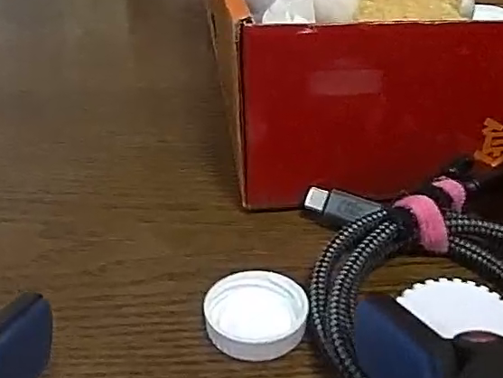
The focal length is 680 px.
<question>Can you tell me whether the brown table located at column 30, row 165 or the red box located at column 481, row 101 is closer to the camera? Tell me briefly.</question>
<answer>The closer one is the red box.</answer>
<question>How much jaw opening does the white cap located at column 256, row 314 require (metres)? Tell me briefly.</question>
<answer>Somewhere near 0.03 meters.</answer>
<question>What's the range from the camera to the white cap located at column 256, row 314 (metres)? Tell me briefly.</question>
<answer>It's roughly 0.19 meters from the lens.</answer>
